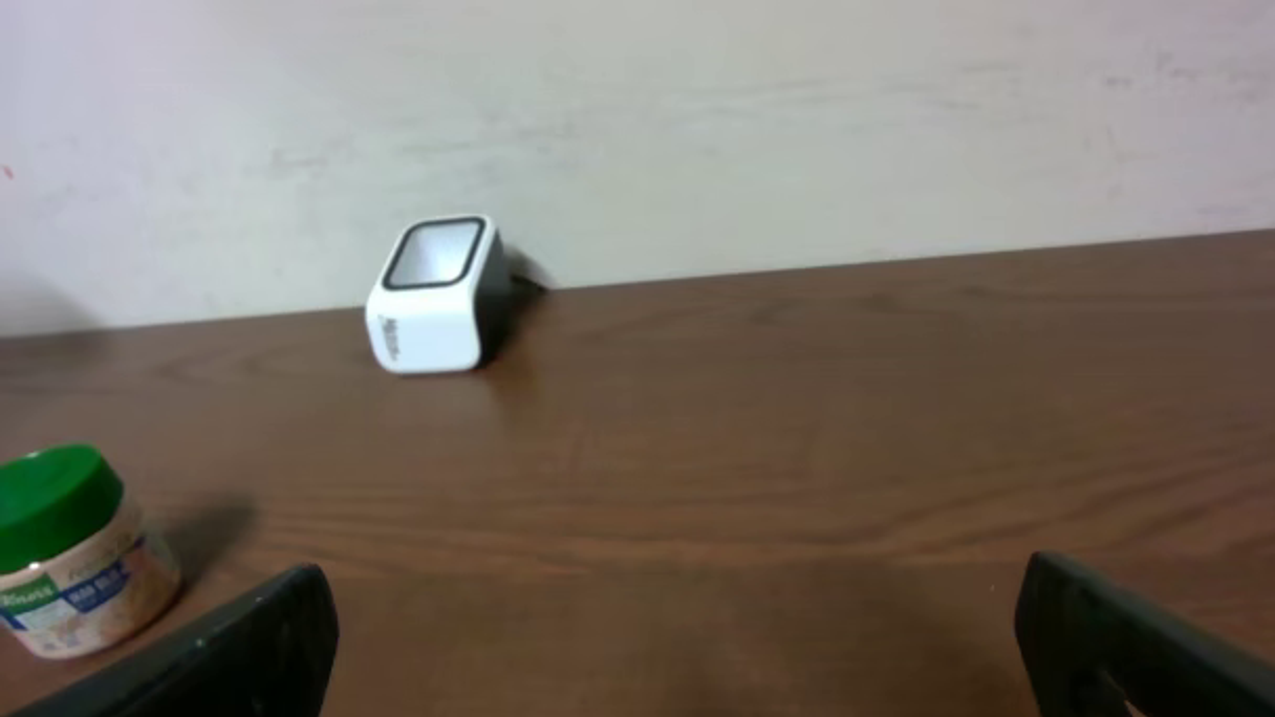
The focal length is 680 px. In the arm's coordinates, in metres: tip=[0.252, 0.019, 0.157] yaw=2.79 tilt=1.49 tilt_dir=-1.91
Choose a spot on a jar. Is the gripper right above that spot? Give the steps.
Jar: pixel (91, 575)
Spot straight below the gripper: below the image
Offset right in the image: about -0.280 m
Offset up in the image: about 0.155 m
Image right, in the arm's axes = (cos(yaw), sin(yaw)) = (cos(2.79), sin(2.79)) = (-0.939, 0.344)
Image up, in the arm's axes = (-sin(yaw), cos(yaw)) = (-0.344, -0.939)
Move = offset right * image right + offset up * image up = -0.280 * (-0.939, 0.344) + 0.155 * (-0.344, -0.939) = (0.210, -0.242) m
New position = tip + move = (0.252, 0.019) + (0.210, -0.242) = (0.462, -0.223) m
Length of the move = sqrt(0.210^2 + (-0.242)^2) = 0.320 m
Lined up (within 0.02 m)? 0.320 >= 0.02, so no
